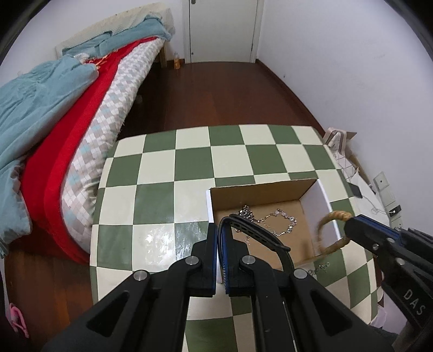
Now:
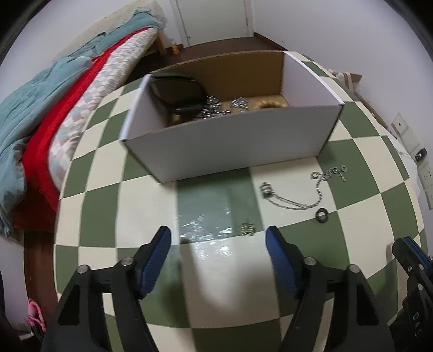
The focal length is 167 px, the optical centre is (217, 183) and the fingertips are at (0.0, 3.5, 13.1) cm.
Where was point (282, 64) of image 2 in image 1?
[308, 189]
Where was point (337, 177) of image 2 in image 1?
[323, 271]
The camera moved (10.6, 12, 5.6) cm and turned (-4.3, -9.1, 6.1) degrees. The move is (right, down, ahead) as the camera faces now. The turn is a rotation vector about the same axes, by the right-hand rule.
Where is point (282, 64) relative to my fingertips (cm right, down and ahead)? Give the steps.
Same point in image 1: (308, 189)
Lens distortion: too large to triangulate
Depth by eye ≈ 16.1 cm
Right of the camera ≈ 8.4 cm
Down from the camera ≈ -15.3 cm
From the fingertips = (right, down, depth) - fingertips = (8.4, -15.3, 16.1) - (0.0, 3.5, 13.1) = (8.4, -18.8, 3.0) cm
Between the fingers? no
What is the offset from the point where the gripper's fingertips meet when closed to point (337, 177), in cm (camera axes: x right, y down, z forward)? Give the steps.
Same point in image 1: (323, 271)
Lens distortion: too large to triangulate
Depth by eye ≈ 13.9 cm
Right of the camera ≈ 12.4 cm
Down from the camera ≈ -0.6 cm
From the fingertips = (right, down, depth) - fingertips = (12.4, -0.6, 13.9) - (0.0, 3.5, 13.1) = (12.4, -4.1, 0.8) cm
Between the fingers? no
